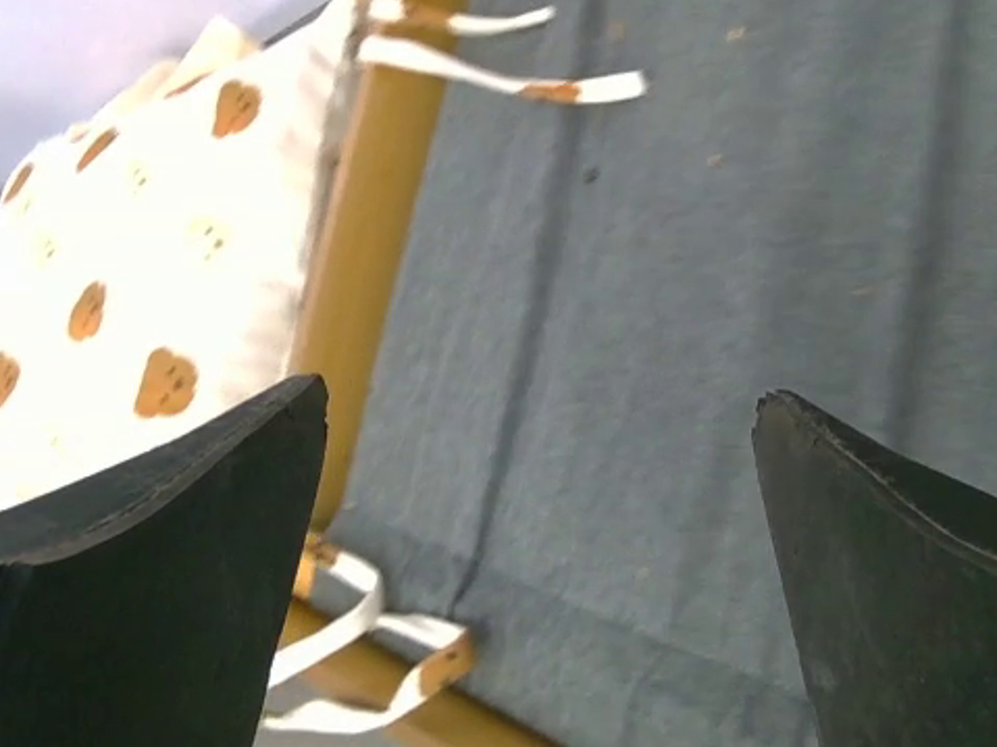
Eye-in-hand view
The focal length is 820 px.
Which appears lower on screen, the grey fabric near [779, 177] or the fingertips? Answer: In the photo, the fingertips appear lower than the grey fabric near [779, 177].
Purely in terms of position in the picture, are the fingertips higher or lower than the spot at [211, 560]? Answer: In the picture, the fingertips appear higher than the spot at [211, 560].
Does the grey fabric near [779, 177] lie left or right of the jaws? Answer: right
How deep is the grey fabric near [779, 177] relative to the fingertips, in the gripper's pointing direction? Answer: 143mm or so.
